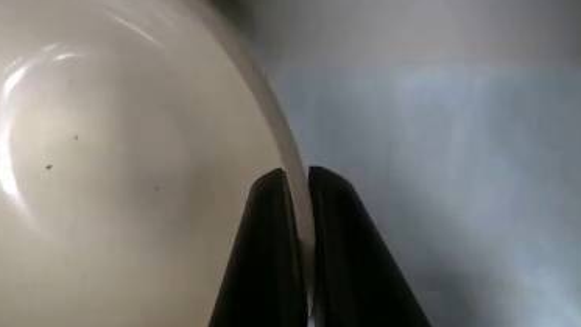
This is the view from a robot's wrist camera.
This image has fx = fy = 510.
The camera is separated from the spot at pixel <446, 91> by 68.4 centimeters.
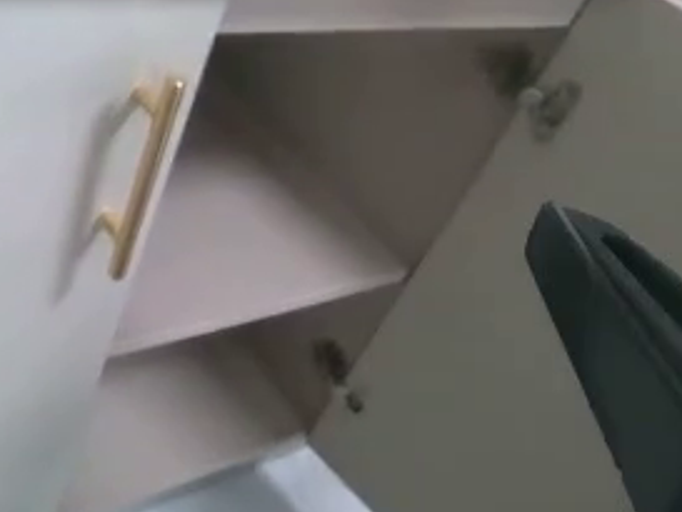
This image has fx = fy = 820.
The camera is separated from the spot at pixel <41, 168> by 42.4 centimeters.
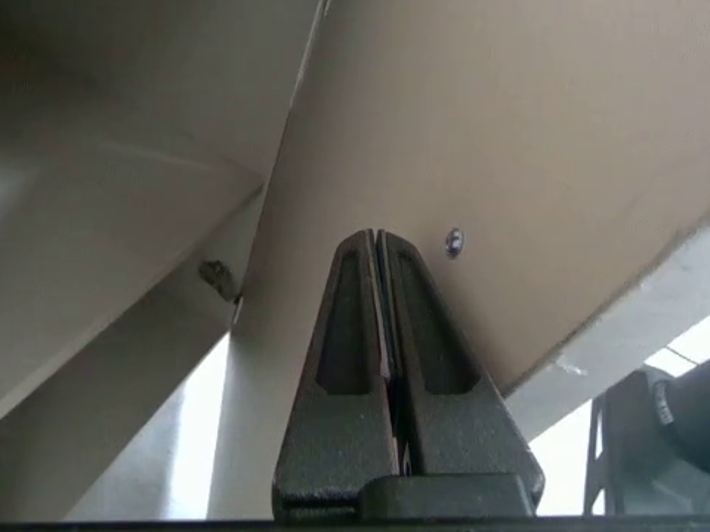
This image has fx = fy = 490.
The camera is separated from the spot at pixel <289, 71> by 44.3 centimeters.
